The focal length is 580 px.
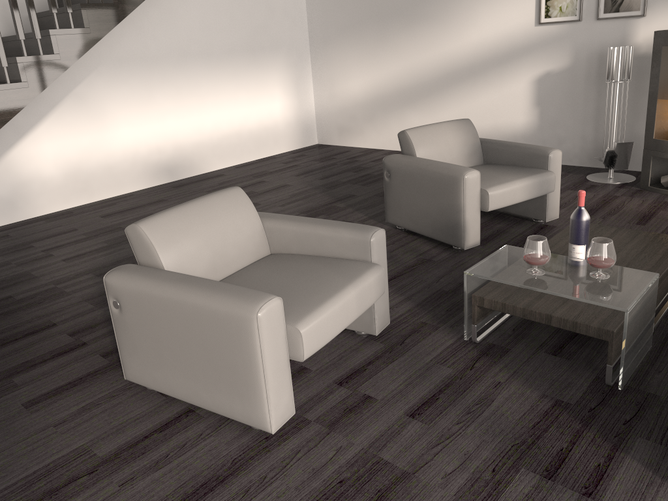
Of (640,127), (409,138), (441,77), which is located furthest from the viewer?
(441,77)

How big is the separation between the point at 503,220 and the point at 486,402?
2.28 m

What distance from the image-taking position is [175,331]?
7.17ft

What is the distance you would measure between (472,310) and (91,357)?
5.97 feet

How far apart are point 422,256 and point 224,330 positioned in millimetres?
1949

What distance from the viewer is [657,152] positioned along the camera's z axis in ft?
15.0

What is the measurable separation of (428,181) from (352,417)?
198 centimetres

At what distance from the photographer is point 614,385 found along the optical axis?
226 centimetres

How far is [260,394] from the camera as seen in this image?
2.04 m

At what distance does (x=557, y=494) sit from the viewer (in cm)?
176

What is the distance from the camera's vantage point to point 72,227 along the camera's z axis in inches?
195

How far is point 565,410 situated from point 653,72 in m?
3.41

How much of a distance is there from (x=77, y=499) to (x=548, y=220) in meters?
3.35

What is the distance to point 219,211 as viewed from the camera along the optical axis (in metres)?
2.67

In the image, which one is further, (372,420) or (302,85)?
(302,85)

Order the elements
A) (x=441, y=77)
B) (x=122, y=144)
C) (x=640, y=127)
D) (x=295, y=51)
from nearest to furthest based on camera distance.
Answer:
(x=640, y=127) < (x=122, y=144) < (x=441, y=77) < (x=295, y=51)

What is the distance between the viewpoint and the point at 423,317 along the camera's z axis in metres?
2.92

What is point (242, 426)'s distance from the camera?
2197 millimetres

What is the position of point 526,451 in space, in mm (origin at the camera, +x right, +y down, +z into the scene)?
(648, 754, 1950)

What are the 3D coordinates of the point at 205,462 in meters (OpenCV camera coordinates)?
(-0.45, 0.82, 2.02)

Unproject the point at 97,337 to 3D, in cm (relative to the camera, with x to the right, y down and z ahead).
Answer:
(-122, 56, 298)

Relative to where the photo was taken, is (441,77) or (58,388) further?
(441,77)

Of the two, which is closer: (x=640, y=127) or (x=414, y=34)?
(x=640, y=127)
